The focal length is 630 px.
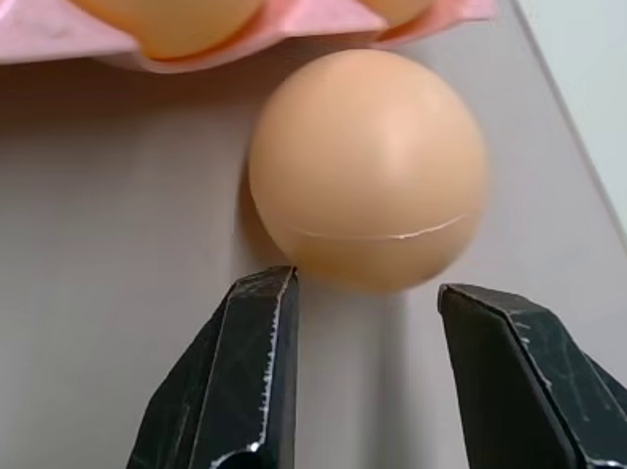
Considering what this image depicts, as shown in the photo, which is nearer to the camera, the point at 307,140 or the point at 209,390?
the point at 209,390

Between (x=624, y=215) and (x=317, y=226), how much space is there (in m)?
0.120

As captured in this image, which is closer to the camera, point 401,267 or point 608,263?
point 401,267

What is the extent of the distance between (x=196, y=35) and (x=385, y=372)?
0.069 metres

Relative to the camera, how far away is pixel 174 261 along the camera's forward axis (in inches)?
4.24

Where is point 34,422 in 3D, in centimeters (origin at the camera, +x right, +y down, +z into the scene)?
(-4.1, 2.8, 9.1)

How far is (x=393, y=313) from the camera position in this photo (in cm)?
12.3

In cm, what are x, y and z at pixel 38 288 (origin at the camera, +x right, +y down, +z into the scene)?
(-4.2, 0.8, 9.6)

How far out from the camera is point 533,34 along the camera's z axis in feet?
0.569

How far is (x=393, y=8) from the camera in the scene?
0.361 ft

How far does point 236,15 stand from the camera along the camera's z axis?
91 millimetres

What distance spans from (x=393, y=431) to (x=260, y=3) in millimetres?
79

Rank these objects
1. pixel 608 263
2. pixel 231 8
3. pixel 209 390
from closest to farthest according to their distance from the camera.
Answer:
pixel 209 390 < pixel 231 8 < pixel 608 263

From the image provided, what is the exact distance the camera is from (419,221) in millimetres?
88

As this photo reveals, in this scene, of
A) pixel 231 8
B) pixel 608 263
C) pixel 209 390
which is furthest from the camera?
pixel 608 263

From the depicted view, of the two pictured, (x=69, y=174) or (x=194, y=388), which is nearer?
(x=194, y=388)

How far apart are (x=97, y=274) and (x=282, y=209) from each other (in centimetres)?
3.3

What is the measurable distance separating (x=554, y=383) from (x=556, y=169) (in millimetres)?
112

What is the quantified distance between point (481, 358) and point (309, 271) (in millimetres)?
29

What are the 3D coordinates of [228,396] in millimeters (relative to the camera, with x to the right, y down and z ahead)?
(-9, 17, 63)

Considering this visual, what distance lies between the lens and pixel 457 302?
3.72 inches

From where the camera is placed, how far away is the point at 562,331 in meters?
0.075

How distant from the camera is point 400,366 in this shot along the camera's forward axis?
12.1 centimetres
